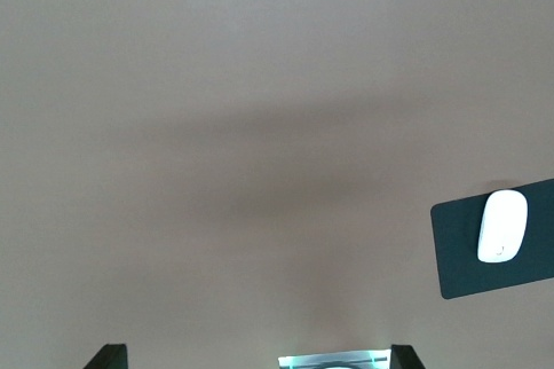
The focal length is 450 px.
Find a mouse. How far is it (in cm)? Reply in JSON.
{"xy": [506, 207], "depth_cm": 59.2}
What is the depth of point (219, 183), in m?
0.591
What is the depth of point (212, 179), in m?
0.589
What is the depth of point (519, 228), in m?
0.603
